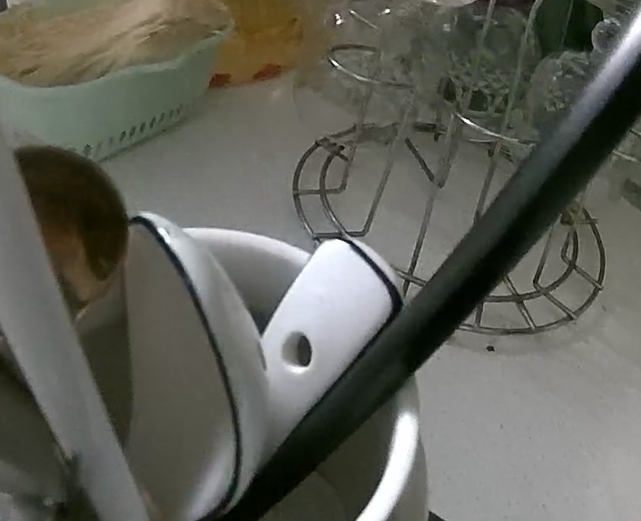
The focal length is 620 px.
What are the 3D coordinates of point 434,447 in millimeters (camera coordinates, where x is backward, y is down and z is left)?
(-224, 68, -45)

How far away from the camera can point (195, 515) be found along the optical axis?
3.31 inches

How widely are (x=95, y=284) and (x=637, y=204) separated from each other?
37.1 cm

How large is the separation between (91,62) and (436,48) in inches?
6.72

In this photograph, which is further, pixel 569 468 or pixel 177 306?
pixel 569 468

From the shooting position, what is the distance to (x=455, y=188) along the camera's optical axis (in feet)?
1.113

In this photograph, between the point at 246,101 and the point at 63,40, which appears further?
the point at 246,101

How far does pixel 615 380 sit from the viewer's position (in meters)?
0.262

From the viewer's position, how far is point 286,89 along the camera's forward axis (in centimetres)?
40.6

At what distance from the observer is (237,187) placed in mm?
321

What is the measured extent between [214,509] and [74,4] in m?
0.375

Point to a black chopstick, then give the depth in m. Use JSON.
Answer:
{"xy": [500, 247], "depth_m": 0.074}

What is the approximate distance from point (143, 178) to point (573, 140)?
0.281 meters

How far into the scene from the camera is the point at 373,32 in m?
0.277

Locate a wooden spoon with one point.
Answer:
[88, 215]

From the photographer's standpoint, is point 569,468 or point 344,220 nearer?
point 569,468

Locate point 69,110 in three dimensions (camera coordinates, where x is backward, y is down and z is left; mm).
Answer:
(-275, -75, 117)

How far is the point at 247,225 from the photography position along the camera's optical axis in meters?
0.299

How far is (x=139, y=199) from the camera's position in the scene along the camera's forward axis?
0.305 metres
